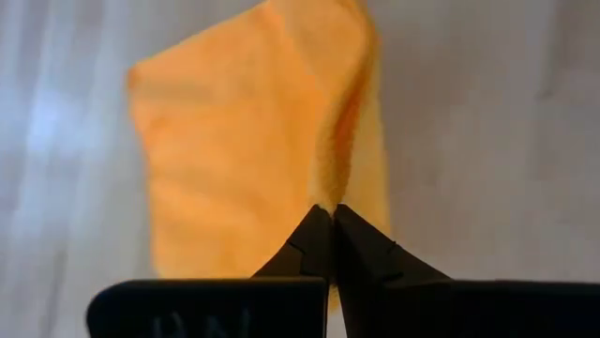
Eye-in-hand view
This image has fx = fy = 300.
1. The point at (177, 114) vs the point at (519, 199): is the first one nearer the camera? Yes or no?
no
2. How far away does the point at (292, 81) sit from the point where this was shot?
224 mm
3. How much distance separates the camera from the point at (137, 245)?
271 mm
